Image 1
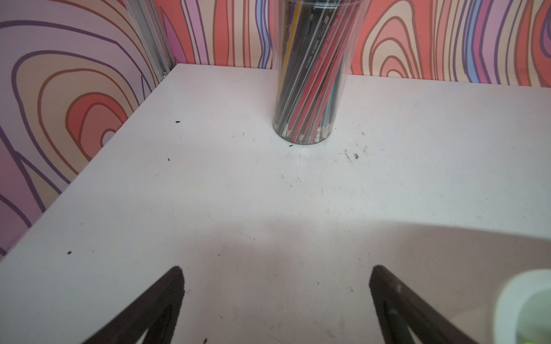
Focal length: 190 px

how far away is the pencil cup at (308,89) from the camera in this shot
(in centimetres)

Approximately 19.9 cm.

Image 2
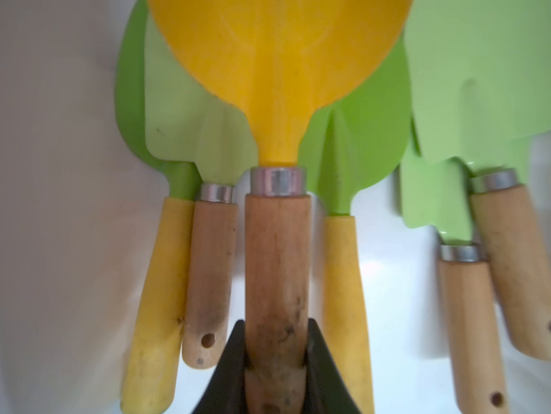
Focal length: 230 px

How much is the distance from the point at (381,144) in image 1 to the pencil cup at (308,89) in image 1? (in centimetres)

Approximately 12.6 cm.

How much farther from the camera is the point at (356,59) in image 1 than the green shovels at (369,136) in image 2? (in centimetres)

26.4 cm.

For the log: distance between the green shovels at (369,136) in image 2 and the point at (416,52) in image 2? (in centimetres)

Approximately 4.3 cm.

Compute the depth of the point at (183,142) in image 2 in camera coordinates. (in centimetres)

Approximately 11.0 cm.

